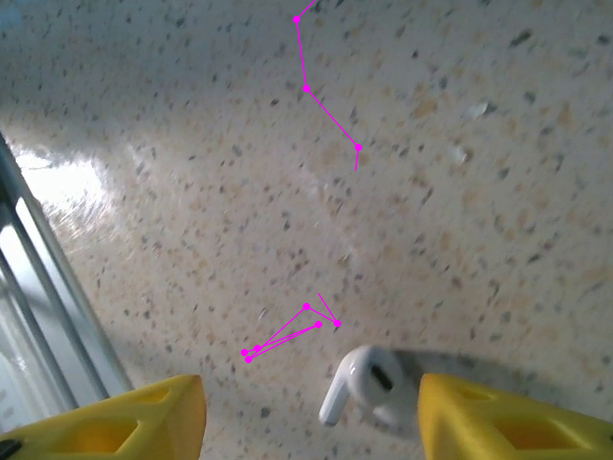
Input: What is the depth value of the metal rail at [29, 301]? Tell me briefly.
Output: Its depth is about 21.4 cm.
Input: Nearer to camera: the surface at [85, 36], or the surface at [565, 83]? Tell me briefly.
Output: The surface at [565, 83] is nearer.
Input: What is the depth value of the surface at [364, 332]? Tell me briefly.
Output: Somewhere near 11.9 cm.
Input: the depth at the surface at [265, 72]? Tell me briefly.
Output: Close to 12.4 cm.
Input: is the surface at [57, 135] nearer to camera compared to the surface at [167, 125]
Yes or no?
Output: No.
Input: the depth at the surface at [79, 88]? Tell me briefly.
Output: About 16.9 cm.
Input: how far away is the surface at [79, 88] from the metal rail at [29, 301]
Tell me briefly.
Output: roughly 11.9 cm
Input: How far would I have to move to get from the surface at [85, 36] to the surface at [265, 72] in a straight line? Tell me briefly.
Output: ~8.9 cm
